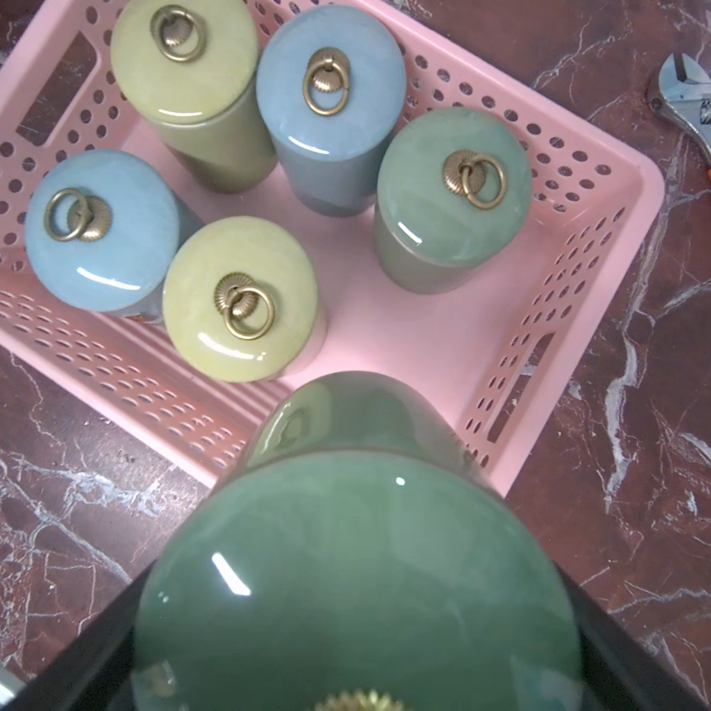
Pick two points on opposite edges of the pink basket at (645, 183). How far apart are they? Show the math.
Real size ≈ 34.3 cm
Opposite edges: (0, 70), (559, 399)
Size in the image = √((559 - 0)² + (399 - 70)²) = 649 px
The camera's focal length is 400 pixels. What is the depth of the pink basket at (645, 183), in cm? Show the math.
Distance = focal length · real size / size in the image = 400 · 34.3 / 649 = 21.1 cm
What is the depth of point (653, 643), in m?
0.274
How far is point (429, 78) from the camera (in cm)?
23.7
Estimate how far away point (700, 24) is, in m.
0.301
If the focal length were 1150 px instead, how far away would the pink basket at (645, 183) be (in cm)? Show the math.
Distance = focal length · real size / size in the image = 1150 · 34.3 / 649 = 60.8 cm
